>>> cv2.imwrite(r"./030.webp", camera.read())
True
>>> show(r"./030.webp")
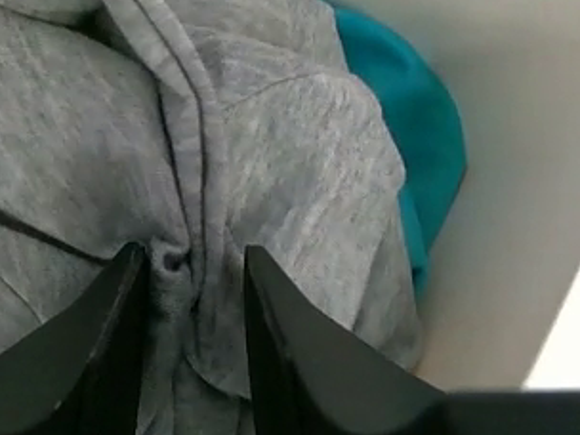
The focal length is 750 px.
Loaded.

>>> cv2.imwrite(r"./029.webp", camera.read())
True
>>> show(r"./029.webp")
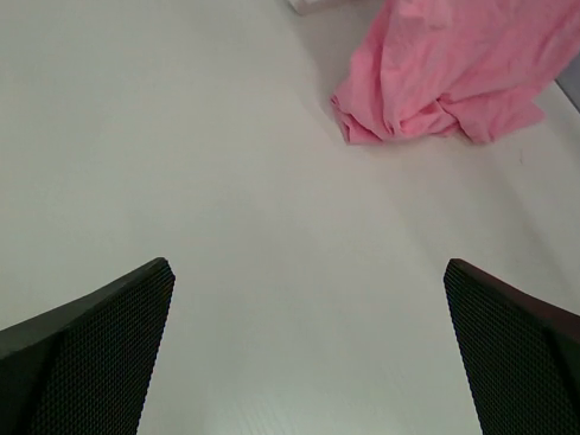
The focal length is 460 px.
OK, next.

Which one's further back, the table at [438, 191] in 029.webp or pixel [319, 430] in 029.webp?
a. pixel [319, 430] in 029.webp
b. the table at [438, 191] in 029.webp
b

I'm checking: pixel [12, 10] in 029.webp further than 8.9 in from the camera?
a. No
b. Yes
b

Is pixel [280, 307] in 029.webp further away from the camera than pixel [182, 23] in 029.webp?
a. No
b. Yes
a

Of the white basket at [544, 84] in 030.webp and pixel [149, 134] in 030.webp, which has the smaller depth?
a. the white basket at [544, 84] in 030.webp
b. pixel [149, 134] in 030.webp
b

